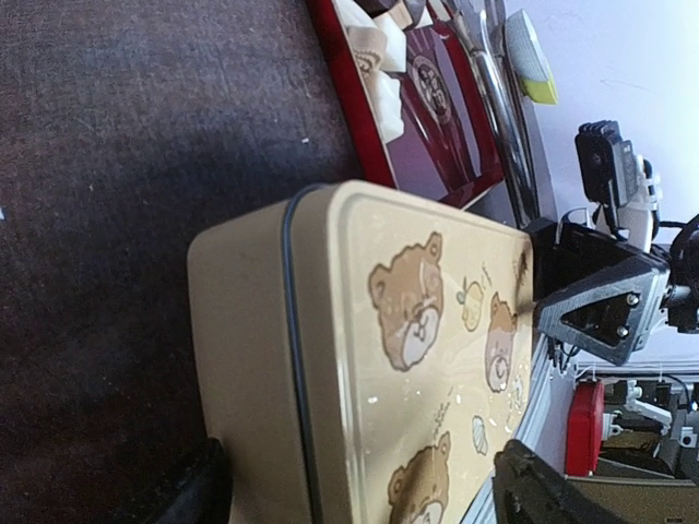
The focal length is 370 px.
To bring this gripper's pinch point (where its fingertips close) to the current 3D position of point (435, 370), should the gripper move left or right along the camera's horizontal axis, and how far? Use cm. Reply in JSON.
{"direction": "right", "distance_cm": 2.2}

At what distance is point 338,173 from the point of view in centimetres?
16.6

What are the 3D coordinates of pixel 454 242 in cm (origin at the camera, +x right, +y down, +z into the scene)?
(3.2, -1.0, 11.8)

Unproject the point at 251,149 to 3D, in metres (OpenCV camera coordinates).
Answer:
(-0.040, -0.047, 0.129)

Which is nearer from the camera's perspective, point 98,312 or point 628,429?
point 98,312

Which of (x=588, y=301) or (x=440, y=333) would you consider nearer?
(x=440, y=333)

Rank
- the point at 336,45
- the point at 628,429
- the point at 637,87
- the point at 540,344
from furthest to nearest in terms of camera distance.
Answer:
the point at 628,429
the point at 637,87
the point at 540,344
the point at 336,45

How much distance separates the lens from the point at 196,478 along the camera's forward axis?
7.1cm

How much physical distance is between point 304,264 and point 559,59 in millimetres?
763

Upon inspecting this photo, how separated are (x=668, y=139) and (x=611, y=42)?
0.21 meters

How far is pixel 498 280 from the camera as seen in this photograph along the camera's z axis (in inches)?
6.22

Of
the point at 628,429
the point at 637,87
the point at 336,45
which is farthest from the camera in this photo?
the point at 628,429

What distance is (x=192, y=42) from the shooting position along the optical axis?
0.11m

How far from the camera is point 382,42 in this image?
15.4cm

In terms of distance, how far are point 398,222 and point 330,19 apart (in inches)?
4.95

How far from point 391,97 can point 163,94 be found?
0.11 metres

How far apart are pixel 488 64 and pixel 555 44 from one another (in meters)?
0.52

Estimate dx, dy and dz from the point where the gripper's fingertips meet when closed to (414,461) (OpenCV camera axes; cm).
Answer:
(1.5, 0.1, 0.2)

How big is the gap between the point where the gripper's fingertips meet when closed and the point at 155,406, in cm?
6.4

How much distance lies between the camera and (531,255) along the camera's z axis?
0.22 meters

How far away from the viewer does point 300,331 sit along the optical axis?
0.07 meters

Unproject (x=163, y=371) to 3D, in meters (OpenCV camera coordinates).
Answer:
(-0.060, 0.030, 0.099)

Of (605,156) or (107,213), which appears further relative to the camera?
(605,156)

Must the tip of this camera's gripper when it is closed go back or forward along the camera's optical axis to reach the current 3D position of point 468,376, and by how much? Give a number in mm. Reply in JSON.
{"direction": "forward", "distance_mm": 34}

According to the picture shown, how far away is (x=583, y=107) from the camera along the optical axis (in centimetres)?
57.6

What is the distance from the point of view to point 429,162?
23.3 cm

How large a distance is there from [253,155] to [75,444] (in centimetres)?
11.5
